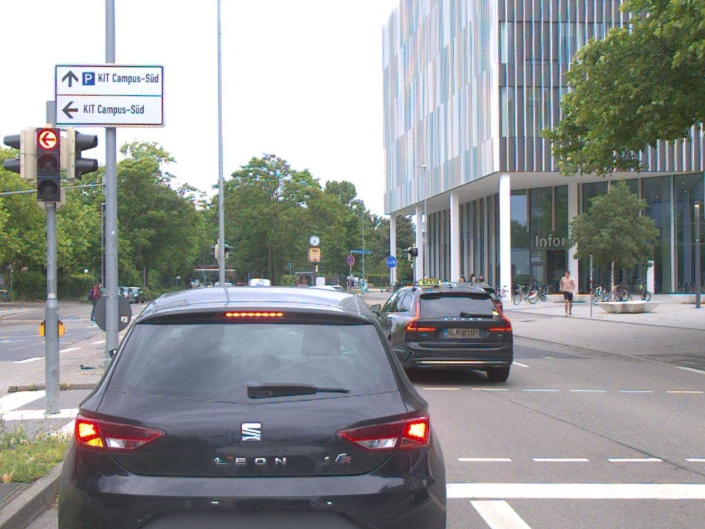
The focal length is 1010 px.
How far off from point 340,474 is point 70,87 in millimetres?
13025

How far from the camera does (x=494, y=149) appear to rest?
219 feet

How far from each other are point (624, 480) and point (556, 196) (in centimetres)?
7222

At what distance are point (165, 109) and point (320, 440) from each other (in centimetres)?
1261

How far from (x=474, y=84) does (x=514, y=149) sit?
729 centimetres

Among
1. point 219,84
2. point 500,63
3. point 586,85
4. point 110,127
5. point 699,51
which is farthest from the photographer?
point 500,63

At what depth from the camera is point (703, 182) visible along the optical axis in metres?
68.7

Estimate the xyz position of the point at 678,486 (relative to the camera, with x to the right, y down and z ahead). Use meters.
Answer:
(2.43, 1.58, 7.63)

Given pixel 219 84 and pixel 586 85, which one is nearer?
pixel 586 85

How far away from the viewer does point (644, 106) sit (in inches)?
829

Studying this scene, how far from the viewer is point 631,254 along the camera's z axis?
50.8 m

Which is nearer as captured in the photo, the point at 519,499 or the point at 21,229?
the point at 519,499

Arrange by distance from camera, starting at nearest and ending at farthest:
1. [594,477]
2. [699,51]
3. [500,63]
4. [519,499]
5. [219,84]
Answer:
1. [519,499]
2. [594,477]
3. [699,51]
4. [219,84]
5. [500,63]

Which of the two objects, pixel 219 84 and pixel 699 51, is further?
pixel 219 84

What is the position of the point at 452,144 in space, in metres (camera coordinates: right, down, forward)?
(7.71, -8.81, 78.16)

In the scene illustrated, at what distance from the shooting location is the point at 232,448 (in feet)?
13.0

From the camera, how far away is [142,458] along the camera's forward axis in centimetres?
402

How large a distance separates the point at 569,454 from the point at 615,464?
51 centimetres

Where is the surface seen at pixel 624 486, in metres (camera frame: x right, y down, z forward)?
(2.01, 1.56, 7.55)

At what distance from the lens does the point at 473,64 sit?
237 feet

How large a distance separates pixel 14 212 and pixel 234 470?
71.6 meters

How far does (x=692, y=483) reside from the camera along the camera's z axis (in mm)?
7675

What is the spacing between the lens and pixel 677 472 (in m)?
8.16
